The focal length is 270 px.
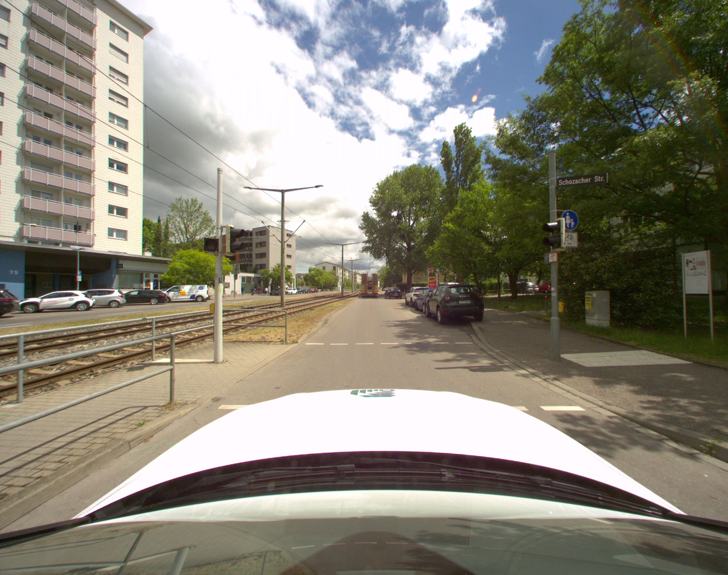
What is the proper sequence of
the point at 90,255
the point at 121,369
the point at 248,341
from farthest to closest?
the point at 90,255
the point at 248,341
the point at 121,369

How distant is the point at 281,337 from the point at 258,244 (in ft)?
222

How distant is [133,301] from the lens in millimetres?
25900

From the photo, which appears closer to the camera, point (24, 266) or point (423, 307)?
point (423, 307)

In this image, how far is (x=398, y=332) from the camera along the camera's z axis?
30.9 ft

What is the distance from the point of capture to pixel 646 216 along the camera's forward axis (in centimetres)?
918

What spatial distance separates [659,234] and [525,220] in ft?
11.9

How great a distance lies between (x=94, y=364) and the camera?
639 cm

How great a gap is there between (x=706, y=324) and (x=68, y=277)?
50892 mm

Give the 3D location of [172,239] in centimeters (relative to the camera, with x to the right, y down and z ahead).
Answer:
(-3825, -902, 5300)

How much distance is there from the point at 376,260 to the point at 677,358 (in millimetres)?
39408

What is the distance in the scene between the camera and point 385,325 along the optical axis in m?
11.0

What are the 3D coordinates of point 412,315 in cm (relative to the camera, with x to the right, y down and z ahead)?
(231, 159, 1455)

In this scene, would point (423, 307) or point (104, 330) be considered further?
point (423, 307)

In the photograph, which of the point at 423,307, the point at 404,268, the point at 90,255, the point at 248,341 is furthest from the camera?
the point at 404,268

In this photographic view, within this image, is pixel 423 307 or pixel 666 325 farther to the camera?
pixel 423 307

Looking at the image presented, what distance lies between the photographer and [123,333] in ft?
32.6

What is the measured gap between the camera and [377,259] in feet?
151

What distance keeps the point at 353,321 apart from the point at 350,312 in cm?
411

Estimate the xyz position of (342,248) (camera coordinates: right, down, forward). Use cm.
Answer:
(-506, -699, 5203)

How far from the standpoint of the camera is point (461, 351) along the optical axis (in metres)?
6.59

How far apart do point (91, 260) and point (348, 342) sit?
35715mm

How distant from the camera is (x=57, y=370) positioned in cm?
592
